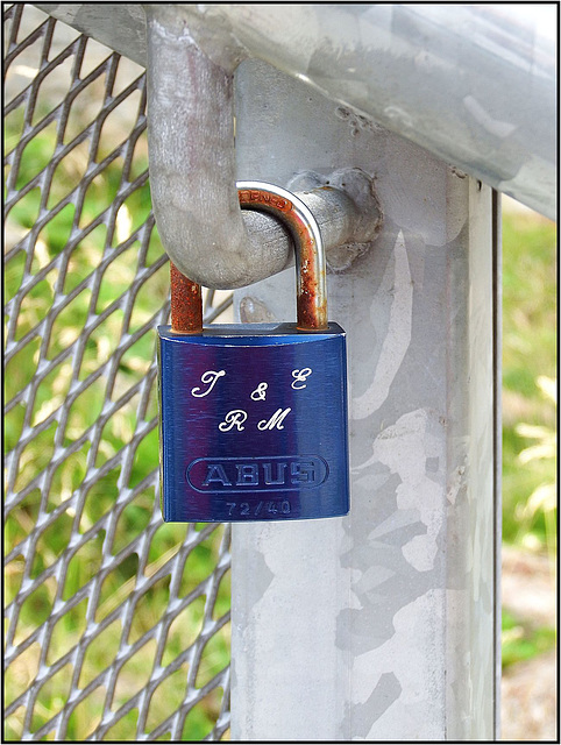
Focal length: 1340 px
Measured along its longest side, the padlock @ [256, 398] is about 73 millimeters.
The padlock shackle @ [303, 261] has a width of 36 millimeters.
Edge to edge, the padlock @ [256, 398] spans 41 millimeters.
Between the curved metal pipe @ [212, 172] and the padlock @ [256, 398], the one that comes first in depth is the curved metal pipe.
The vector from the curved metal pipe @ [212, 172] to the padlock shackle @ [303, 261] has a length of 45 millimeters.
